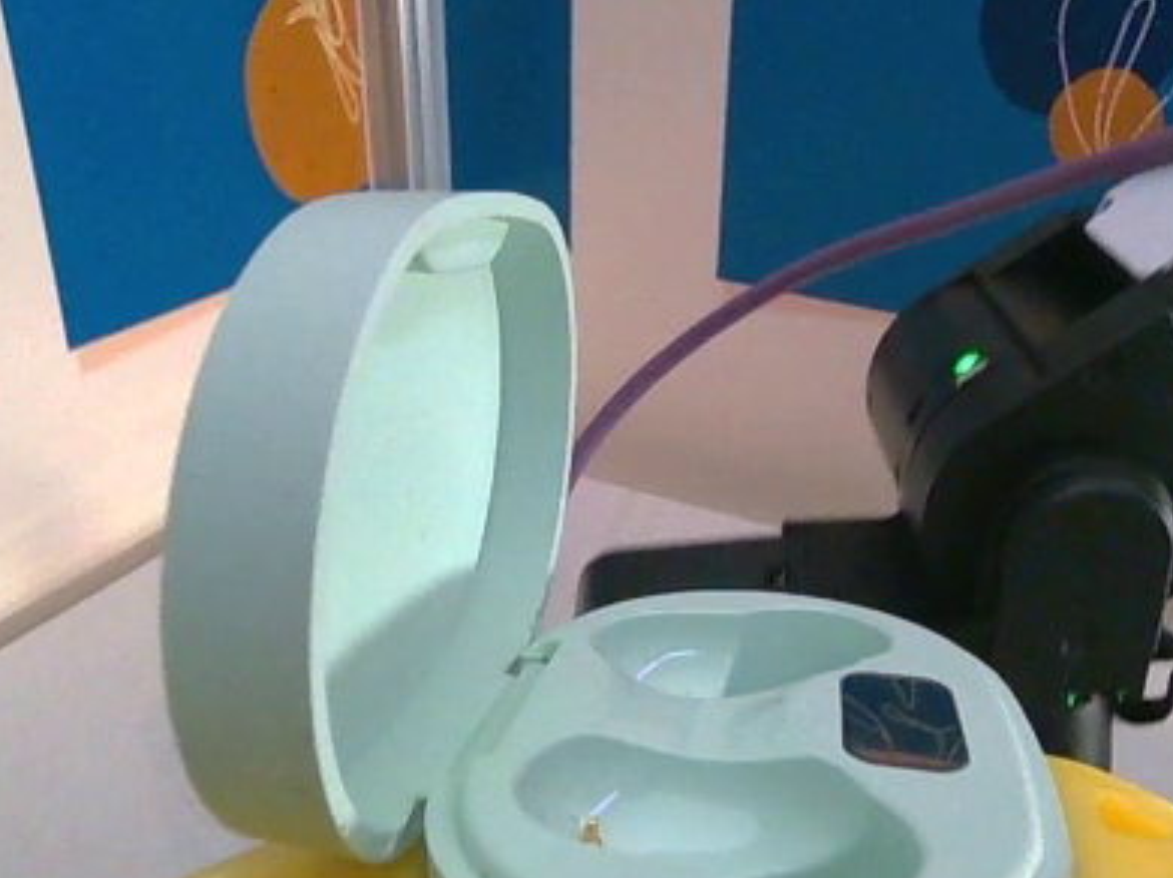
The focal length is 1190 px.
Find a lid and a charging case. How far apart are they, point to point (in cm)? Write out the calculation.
Lid: pixel (368, 479), depth ~ 8.2 cm
Charging case: pixel (750, 864), depth ~ 7.0 cm
Difference in the image plane ~ 3.4 cm
Depth difference = 8.2 - 7.0 = 1.2 cm
Straight-line distance = sqrt(difference in the image plane**2 + depth difference**2) = sqrt(3.4**2 + 1.2**2) = 3.6 cm
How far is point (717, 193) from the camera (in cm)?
76.4
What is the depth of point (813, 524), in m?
0.28
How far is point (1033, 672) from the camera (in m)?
0.23
